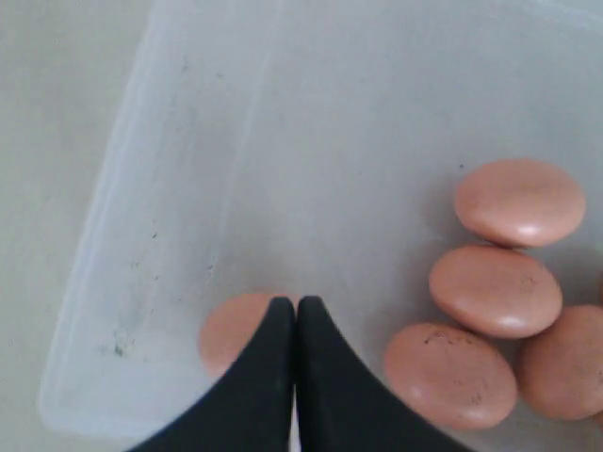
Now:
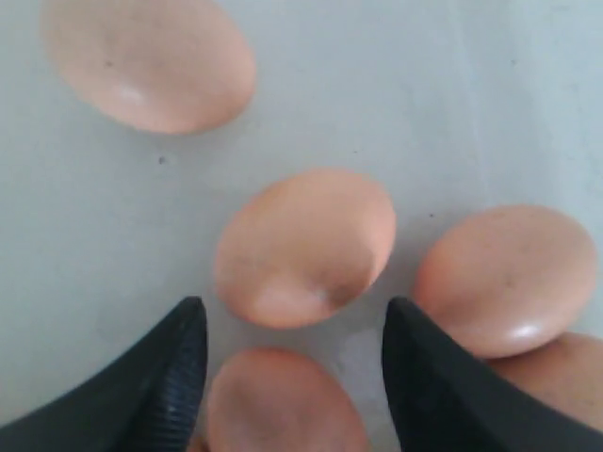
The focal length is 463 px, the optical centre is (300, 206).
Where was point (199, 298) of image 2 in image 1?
on the gripper
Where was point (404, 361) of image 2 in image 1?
on the gripper
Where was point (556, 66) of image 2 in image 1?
out of view
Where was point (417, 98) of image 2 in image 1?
[591, 207]
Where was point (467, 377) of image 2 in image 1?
on the gripper
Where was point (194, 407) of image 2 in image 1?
on the gripper
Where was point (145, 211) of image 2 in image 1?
[403, 241]
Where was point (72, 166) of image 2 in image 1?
[364, 201]
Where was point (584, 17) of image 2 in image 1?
out of view
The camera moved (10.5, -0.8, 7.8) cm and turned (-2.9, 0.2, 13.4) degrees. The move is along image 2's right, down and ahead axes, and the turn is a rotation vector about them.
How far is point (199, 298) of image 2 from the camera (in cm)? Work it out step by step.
Match in image 1: it moves with the camera, so can't triangulate
Depth ≈ 11.5 cm
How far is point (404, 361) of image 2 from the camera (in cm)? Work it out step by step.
Match in image 1: it moves with the camera, so can't triangulate
Depth ≈ 10.0 cm
